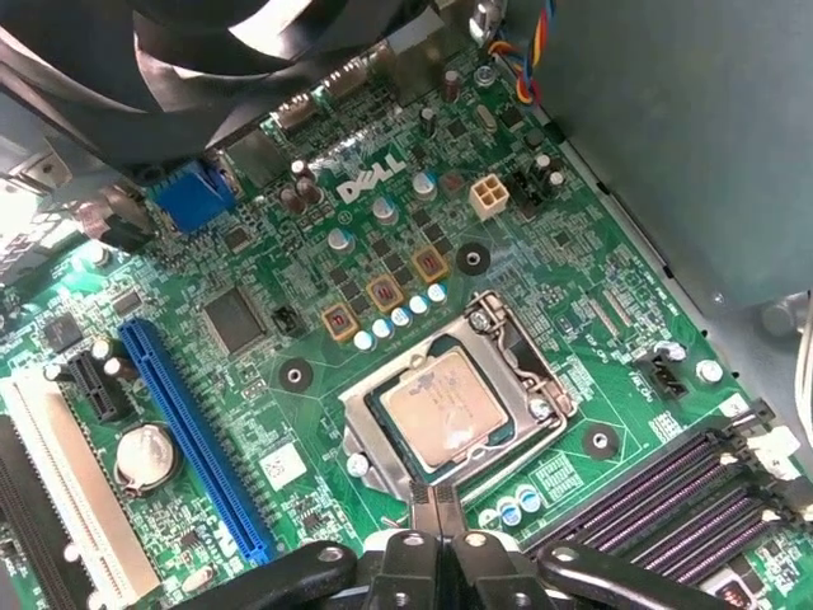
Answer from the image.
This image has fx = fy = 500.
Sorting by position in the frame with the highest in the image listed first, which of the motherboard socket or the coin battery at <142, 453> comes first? The motherboard socket
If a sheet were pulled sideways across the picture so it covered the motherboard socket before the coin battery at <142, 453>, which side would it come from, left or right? Right
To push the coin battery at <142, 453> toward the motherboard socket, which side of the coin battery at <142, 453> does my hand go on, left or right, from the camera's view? Left
